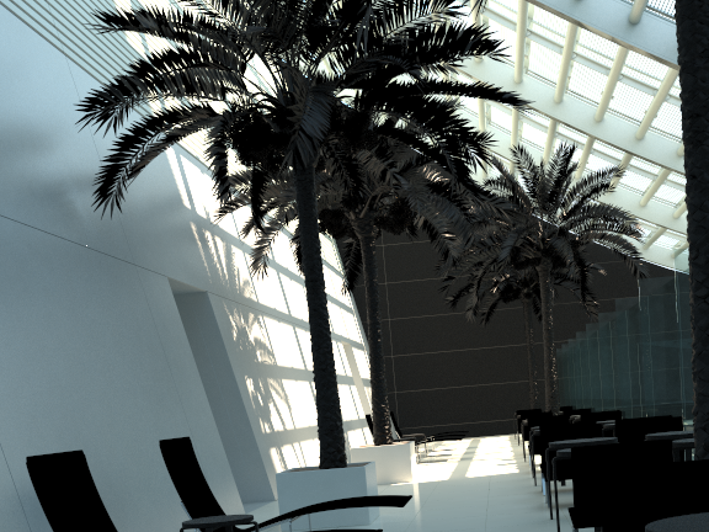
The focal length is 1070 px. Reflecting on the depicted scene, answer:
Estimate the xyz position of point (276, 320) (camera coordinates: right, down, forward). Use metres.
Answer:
(-1.53, 1.07, 21.45)

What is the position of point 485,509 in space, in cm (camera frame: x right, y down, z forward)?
(150, 274, 1209)

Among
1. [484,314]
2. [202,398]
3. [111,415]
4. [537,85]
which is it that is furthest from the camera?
[484,314]

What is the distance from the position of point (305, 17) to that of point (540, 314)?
2403 centimetres

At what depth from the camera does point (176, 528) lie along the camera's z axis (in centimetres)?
1129

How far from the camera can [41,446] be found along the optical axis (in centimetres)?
888

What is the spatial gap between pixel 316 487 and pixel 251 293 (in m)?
8.63

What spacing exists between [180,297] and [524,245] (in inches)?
512

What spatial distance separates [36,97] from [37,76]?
15.8 inches

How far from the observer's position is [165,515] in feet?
36.5

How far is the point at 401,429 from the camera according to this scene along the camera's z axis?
36.6m

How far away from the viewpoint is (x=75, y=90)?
13.7 metres

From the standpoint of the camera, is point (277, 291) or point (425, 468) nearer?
point (425, 468)

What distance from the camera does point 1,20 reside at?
12040mm

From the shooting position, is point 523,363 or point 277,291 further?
point 523,363

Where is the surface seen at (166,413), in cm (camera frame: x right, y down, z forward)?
(-217, 167, 1247)

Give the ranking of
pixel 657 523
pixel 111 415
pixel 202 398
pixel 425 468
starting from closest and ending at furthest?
pixel 657 523 → pixel 111 415 → pixel 202 398 → pixel 425 468

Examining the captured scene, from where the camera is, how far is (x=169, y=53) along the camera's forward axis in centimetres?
1279

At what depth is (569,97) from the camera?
24409mm

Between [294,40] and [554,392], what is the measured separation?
1497 cm

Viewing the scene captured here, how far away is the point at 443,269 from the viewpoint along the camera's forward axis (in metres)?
25.2

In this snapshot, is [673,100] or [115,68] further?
[673,100]

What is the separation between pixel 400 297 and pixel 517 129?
9.94m
